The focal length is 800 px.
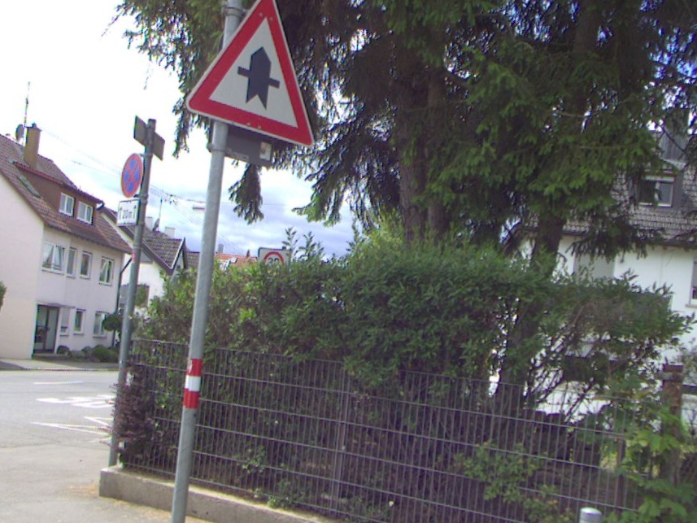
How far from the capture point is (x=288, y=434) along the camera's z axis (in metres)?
5.86

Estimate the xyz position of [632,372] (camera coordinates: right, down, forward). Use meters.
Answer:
(1.70, 0.65, 4.85)

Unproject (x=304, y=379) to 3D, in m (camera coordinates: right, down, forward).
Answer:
(-0.33, 0.85, 5.90)

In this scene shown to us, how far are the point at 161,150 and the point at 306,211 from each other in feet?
13.4

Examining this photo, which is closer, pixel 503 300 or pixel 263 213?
pixel 503 300

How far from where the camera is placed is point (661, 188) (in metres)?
8.73

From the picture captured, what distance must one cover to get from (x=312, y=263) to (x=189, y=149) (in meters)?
3.56

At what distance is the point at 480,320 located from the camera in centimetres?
507

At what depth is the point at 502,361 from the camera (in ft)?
16.7

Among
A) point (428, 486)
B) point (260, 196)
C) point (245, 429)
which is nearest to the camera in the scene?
point (428, 486)

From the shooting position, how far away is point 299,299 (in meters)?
5.83

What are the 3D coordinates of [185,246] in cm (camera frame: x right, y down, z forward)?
(-1125, -98, 5524)

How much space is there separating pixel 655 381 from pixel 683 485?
2.28 ft

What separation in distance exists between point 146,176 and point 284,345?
2.44 meters

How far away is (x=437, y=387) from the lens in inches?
204

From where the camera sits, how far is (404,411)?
5503 mm

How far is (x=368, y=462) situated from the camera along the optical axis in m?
5.50

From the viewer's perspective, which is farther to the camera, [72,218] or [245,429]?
[72,218]

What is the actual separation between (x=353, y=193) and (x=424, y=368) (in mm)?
6300

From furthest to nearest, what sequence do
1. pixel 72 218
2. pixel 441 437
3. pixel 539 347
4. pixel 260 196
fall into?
pixel 72 218 → pixel 260 196 → pixel 441 437 → pixel 539 347

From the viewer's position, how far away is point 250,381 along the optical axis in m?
6.09

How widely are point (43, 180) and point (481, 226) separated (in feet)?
115

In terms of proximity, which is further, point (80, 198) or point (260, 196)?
point (80, 198)
